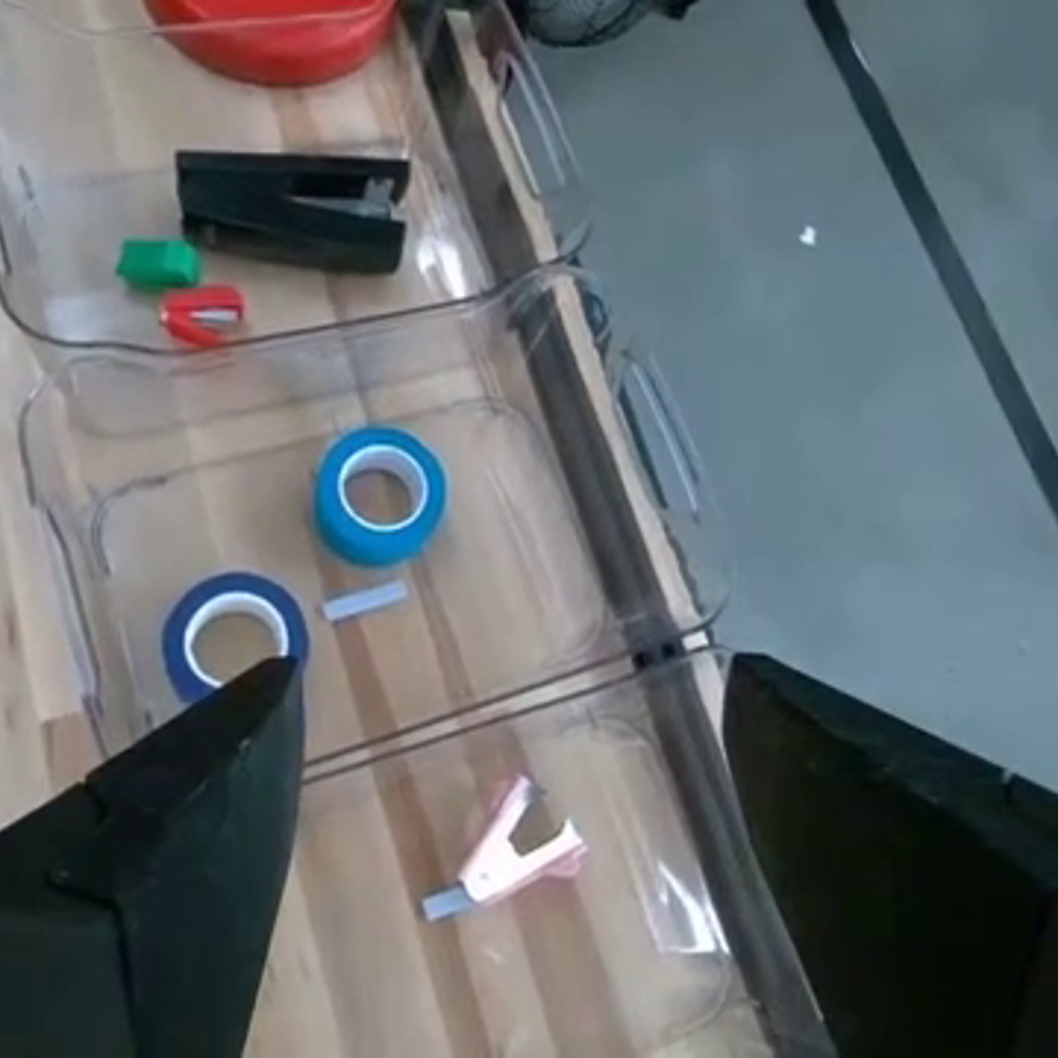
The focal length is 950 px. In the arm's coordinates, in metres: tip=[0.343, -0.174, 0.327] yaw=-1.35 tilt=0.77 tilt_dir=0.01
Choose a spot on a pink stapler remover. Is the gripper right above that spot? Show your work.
Pink stapler remover: at (501, 868)
Going straight down, the gripper lands at: (312, 858)
Offset right in the picture ≈ 0.083 m
Offset up in the picture ≈ -0.003 m
Picture right, in the arm's axes = (cos(yaw), sin(yaw)) = (cos(-1.35), sin(-1.35)) = (0.219, -0.976)
Picture up, in the arm's axes = (-sin(yaw), cos(yaw)) = (0.976, 0.219)
Move = offset right × picture right + offset up × picture up = 0.083 × (0.219, -0.976) + (-0.003) × (0.976, 0.219) = (0.015, -0.082) m
Target = tip + move = (0.343, -0.174) + (0.015, -0.082) = (0.358, -0.256) m
Distance to move = √(0.015² + (-0.082)²) = 0.083 m
Lined up (within 0.02 m)? 0.083 ≥ 0.02, so no
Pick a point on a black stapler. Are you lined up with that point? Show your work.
Black stapler: at (280, 207)
Going straight down, the gripper lands at: (312, 858)
Offset right in the picture ≈ -0.037 m
Offset up in the picture ≈ 0.310 m
Picture right, in the arm's axes = (cos(yaw), sin(yaw)) = (cos(-1.35), sin(-1.35)) = (0.219, -0.976)
Picture up, in the arm's axes = (-sin(yaw), cos(yaw)) = (0.976, 0.219)
Move = offset right × picture right + offset up × picture up = -0.037 × (0.219, -0.976) + 0.310 × (0.976, 0.219) = (0.294, 0.104) m
Target = tip + move = (0.343, -0.174) + (0.294, 0.104) = (0.637, -0.070) m
Distance to move = √(0.294² + 0.104²) = 0.312 m
Lined up (within 0.02 m)? 0.312 ≥ 0.02, so no
